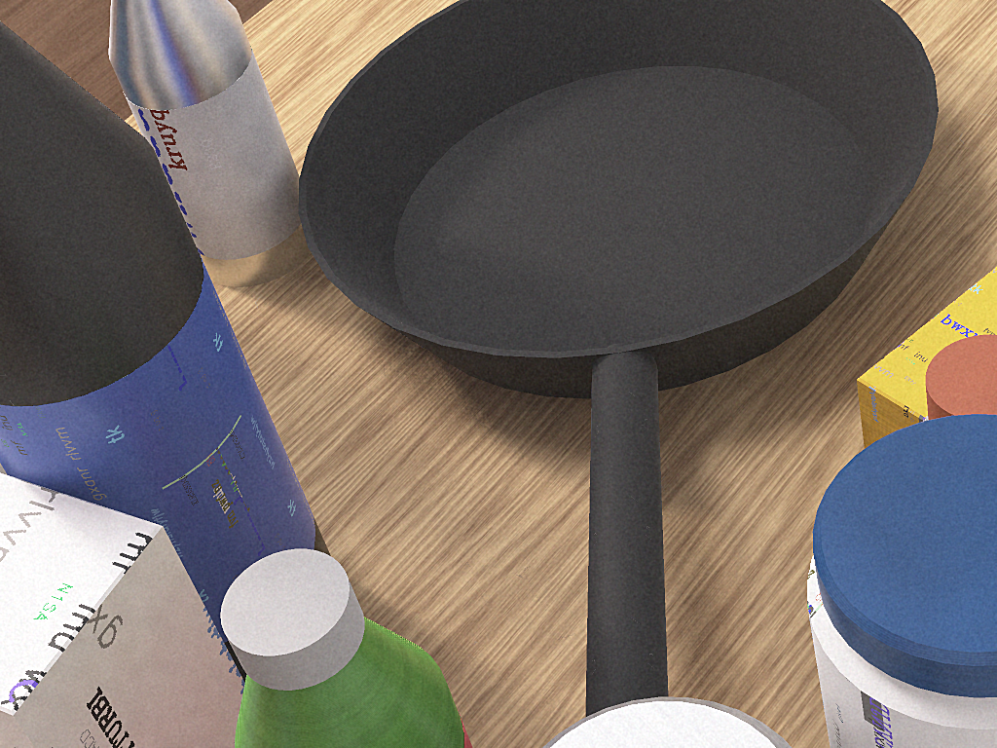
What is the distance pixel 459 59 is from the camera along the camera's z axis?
77.5 centimetres

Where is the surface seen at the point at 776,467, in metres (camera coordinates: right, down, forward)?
(0.092, 0.031, 0.618)

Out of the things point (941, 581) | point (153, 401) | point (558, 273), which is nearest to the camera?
point (941, 581)

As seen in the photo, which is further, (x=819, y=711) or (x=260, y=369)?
(x=260, y=369)

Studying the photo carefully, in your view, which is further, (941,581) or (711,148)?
(711,148)

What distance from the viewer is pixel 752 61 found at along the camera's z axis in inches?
30.06

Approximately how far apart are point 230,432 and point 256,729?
11.8 cm

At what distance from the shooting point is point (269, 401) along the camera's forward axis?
694 millimetres

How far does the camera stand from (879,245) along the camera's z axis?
0.682 m

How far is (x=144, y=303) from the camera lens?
48.3 centimetres

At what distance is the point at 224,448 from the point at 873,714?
0.686 ft

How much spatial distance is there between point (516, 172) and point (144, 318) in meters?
0.293

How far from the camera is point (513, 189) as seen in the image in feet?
2.445

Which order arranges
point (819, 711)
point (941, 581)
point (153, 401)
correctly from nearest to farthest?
point (941, 581), point (153, 401), point (819, 711)

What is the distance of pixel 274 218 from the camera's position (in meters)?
0.728

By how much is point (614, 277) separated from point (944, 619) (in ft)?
1.083

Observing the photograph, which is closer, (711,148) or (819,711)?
(819,711)

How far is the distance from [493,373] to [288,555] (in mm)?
234

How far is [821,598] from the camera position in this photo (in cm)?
41.2

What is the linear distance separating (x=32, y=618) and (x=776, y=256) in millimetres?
321

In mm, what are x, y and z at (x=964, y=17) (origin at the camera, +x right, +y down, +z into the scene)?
(193, -148, 768)

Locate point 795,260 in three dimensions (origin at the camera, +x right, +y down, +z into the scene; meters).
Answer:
(0.109, -0.042, 0.681)

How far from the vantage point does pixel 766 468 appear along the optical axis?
618 millimetres
